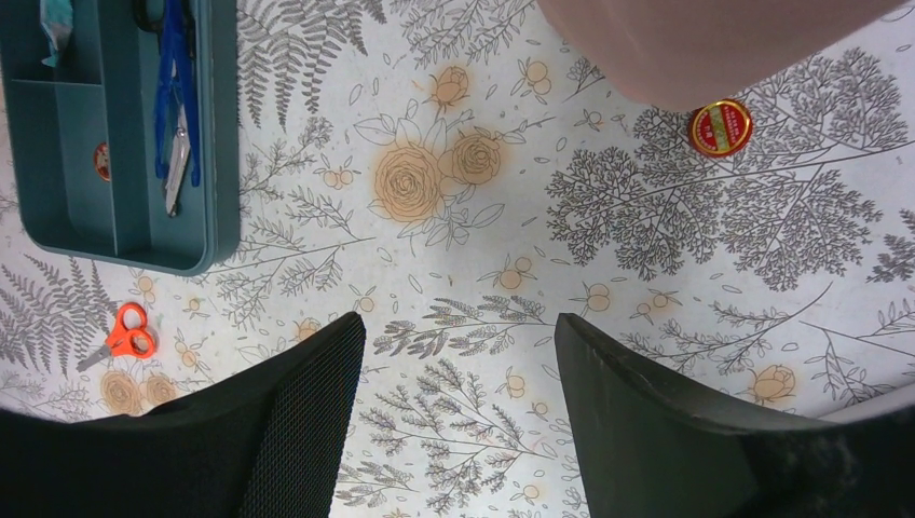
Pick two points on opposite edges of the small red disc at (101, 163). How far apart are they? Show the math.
Real span ~ 2.3 cm
Opposite edges: (99, 145), (103, 180)
Apparent span = sqrt((103 - 99)**2 + (180 - 145)**2) = 35 px
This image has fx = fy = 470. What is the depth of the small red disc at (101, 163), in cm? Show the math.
Distance = focal length * real span / apparent span = 470 * 2.3 / 35 = 30.9 cm
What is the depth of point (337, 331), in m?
0.122
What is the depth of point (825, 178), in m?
0.207
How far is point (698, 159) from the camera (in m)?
0.219
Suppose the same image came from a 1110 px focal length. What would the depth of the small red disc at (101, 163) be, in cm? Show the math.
Distance = focal length * real span / apparent span = 1110 * 2.3 / 35 = 72.9 cm
